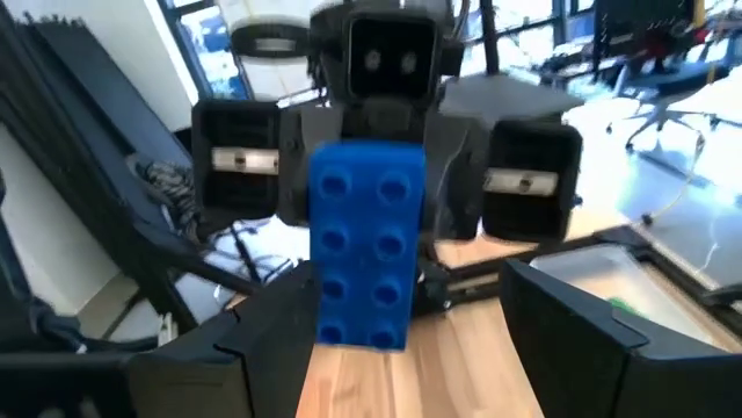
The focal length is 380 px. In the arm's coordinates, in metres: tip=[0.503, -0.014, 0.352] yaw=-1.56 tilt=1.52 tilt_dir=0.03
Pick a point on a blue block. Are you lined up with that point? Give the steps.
Blue block: at (366, 174)
Spot straight below the gripper: (414, 274)
Gap right in the image ≈ -0.007 m
Gap up in the image ≈ 0.008 m
Image right, in the arm's axes = (cos(yaw), sin(yaw)) = (cos(-1.56), sin(-1.56)) = (0.011, -1.000)
Image up, in the arm's axes = (-sin(yaw), cos(yaw)) = (1.000, 0.011)
Move = gap right × image right + gap up × image up = -0.007 × (0.011, -1.000) + 0.008 × (1.000, 0.011) = (0.008, 0.007) m
Target = tip + move = (0.503, -0.014) + (0.008, 0.007) = (0.511, -0.007) m
Length of the move = √(0.008² + 0.007²) = 0.011 m
Lined up (within 0.02 m)? 0.011 < 0.02, so yes
